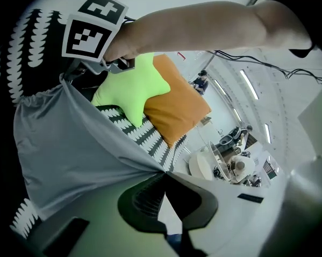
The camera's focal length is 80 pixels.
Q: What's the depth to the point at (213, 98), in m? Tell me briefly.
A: Estimated at 4.367 meters.
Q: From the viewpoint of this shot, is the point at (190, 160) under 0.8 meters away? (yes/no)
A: No
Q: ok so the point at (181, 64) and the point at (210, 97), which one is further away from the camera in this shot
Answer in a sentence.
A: The point at (210, 97) is the more distant one.
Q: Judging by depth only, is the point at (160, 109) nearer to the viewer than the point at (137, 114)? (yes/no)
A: No
